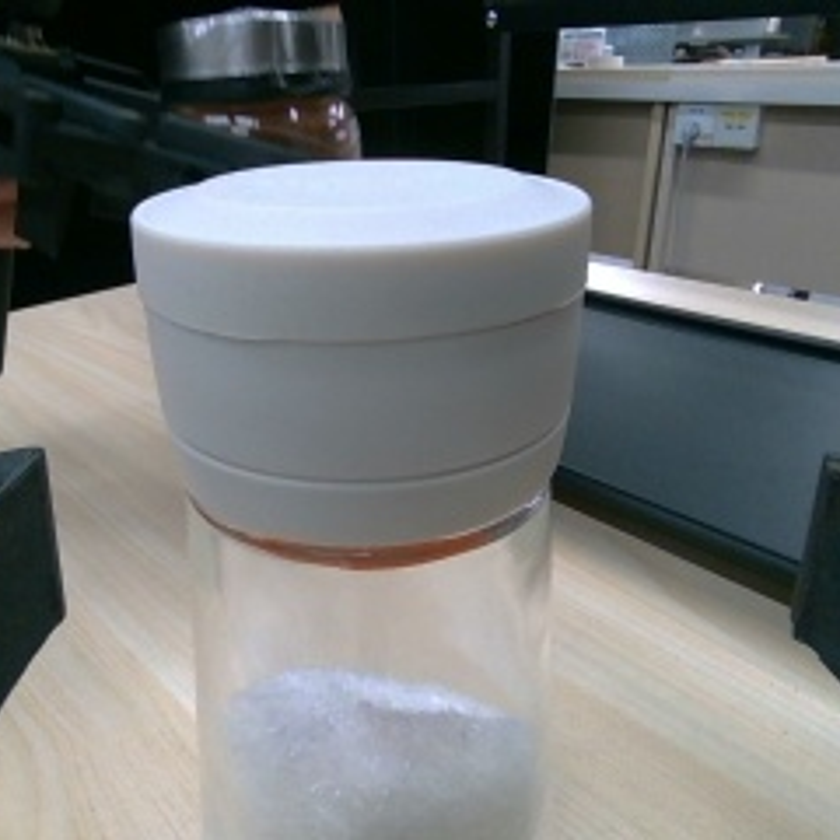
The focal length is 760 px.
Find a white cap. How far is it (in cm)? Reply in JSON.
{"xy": [362, 285], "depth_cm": 7.2}
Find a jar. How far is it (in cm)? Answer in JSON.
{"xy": [253, 68], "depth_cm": 24.5}
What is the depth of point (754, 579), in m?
0.24
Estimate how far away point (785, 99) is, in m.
1.39
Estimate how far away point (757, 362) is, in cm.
38.3
